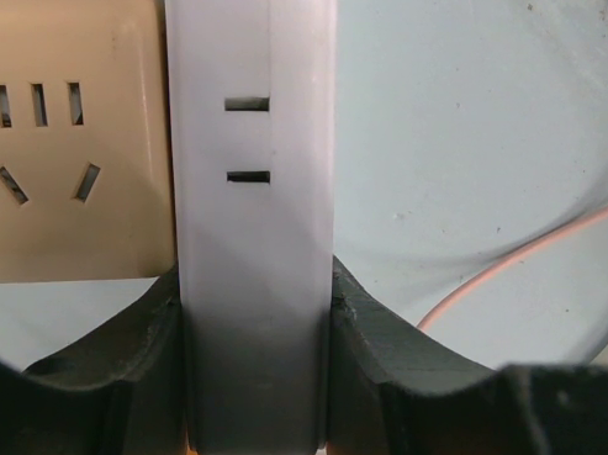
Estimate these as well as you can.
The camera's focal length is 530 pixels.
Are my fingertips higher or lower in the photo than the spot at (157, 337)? higher
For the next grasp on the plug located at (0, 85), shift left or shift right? left
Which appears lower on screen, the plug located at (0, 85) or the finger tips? the finger tips
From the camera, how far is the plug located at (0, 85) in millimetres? 93 millimeters
